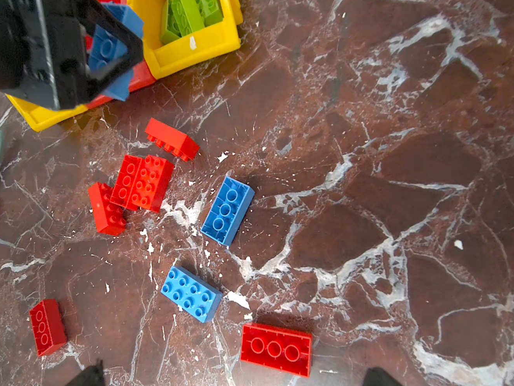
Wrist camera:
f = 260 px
Input: To get the blue brick at (108, 48) sharp after focusing on the lime green brick at (214, 14), would the focus have to move closer in?
Output: Yes.
Input: Which horizontal direction in the image must a gripper holding the lime green brick at (214, 14) go to deliver it to the blue brick at (108, 48), left or right?
Output: Left.
Input: Suppose the lime green brick at (214, 14) and the blue brick at (108, 48) were aligned directly in front of the lens, one behind the other. Which would be hidden, the lime green brick at (214, 14) or the blue brick at (108, 48)?
Output: The lime green brick.
Input: If you slide a card upward over the picture from the bottom, which of the blue lego at (235, 196) or the blue brick at (108, 48) disappears later?
Output: The blue brick.
Input: As the wrist camera sees it, which direction, left or right, takes the gripper away from contact with the blue brick at (108, 48)?
Output: Right.
Input: If you slide a card upward over the picture from the bottom, which of the blue lego at (235, 196) or the lime green brick at (214, 14) disappears sooner?
Output: The blue lego.
